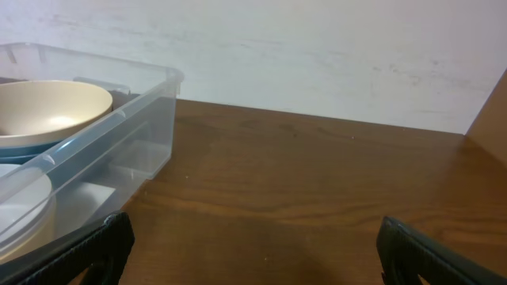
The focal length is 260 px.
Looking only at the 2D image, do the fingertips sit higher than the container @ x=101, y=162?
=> no
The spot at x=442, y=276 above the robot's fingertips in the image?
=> no
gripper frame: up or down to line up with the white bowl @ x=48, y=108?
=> down
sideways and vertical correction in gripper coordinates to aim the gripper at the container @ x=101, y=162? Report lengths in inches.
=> 5.7in left; 1.9in down
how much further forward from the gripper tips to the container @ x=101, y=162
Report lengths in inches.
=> 5.5in
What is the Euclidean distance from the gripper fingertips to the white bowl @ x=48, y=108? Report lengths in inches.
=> 16.6in
